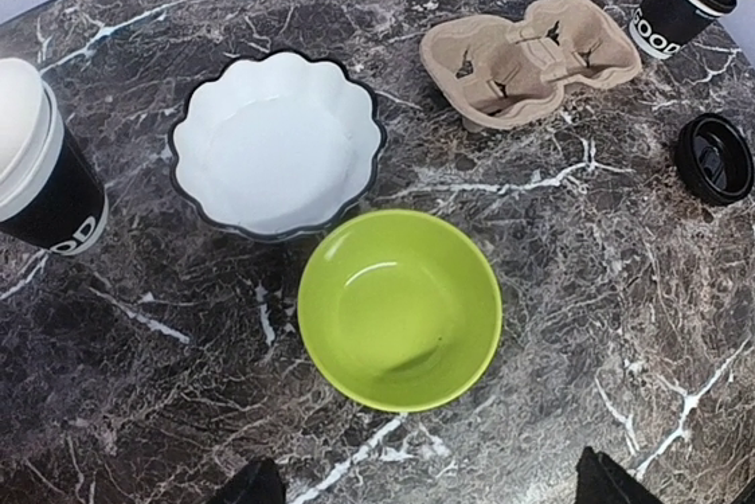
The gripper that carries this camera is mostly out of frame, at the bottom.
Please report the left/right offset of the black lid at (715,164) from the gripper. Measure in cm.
Just about 28.3 centimeters to the right.

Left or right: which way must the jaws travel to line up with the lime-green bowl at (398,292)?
From what I can see, left.

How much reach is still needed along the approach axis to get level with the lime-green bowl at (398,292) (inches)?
Still 7.5 inches.

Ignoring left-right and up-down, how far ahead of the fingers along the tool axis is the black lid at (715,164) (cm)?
31.5 centimeters along the approach axis.

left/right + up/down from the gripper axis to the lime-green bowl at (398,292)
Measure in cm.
Go 1.6 centimeters to the left and 6.1 centimeters down.

